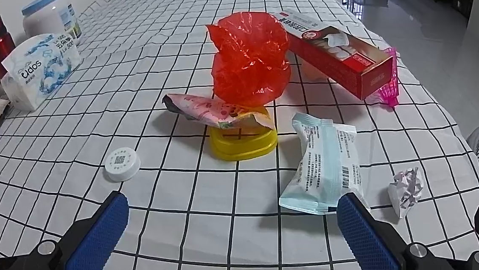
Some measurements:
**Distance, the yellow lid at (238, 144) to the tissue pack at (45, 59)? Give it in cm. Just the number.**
39.4

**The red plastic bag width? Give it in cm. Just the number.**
7.3

